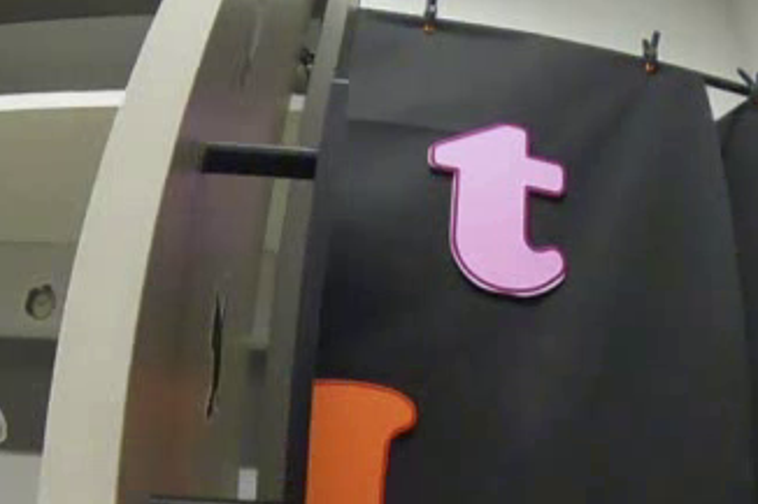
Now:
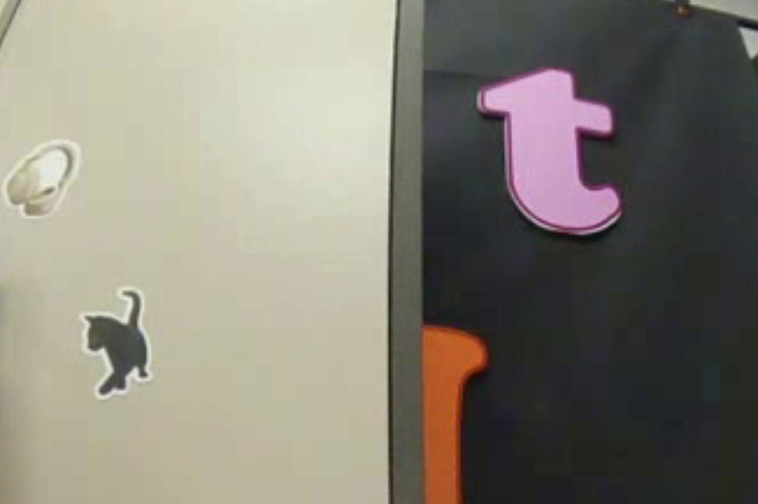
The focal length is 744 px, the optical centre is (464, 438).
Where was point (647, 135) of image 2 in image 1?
[599, 196]
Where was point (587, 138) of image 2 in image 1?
[536, 197]
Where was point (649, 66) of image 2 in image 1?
[609, 124]
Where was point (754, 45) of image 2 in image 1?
[720, 105]
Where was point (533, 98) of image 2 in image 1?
[485, 155]
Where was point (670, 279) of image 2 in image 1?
[609, 345]
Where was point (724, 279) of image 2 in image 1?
[664, 346]
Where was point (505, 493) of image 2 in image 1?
out of view
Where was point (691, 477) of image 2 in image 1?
out of view
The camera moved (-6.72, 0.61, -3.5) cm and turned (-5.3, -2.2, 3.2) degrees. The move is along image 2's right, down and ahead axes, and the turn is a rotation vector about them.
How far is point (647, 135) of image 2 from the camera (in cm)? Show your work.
In image 1: (599, 196)
Lens distortion: too large to triangulate
Depth ~ 97.9 cm
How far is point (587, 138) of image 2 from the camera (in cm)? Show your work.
In image 1: (536, 197)
Lens distortion: too large to triangulate
Depth ~ 96.3 cm
